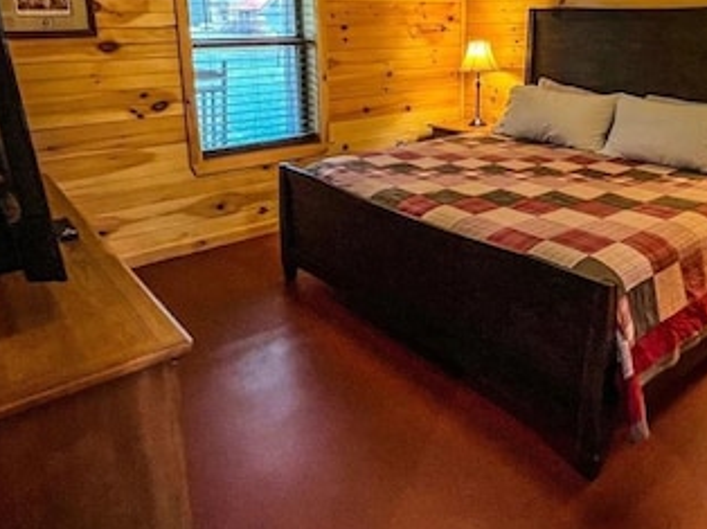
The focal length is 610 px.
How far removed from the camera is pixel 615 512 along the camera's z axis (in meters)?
1.82

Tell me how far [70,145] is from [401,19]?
2.30m

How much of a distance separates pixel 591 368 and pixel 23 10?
116 inches

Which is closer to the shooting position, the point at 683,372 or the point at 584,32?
the point at 683,372

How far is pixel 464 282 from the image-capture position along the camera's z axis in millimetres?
2177

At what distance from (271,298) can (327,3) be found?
1.93 metres

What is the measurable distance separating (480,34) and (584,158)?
5.85ft

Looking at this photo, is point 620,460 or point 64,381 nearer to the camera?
point 64,381

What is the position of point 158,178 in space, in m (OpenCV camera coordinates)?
(-1.09, -0.53, 3.54)

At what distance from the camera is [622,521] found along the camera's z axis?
70.8 inches

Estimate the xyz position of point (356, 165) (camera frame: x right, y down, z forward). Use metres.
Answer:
(0.03, -0.52, 2.99)

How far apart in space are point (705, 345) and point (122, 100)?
3018mm

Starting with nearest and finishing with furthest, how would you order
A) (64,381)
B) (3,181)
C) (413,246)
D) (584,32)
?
(64,381) → (3,181) → (413,246) → (584,32)

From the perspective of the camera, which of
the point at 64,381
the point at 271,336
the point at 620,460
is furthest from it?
the point at 271,336

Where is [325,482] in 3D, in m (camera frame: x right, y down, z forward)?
(-0.07, 0.64, 2.03)

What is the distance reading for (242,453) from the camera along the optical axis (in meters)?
2.18

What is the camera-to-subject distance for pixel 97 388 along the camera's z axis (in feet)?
4.21

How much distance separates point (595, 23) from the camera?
3452 mm

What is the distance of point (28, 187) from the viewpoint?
1.28m

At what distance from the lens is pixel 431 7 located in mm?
4213

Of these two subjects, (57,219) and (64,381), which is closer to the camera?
(64,381)

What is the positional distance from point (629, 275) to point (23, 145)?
1636 mm

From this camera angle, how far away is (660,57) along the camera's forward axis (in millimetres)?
3171
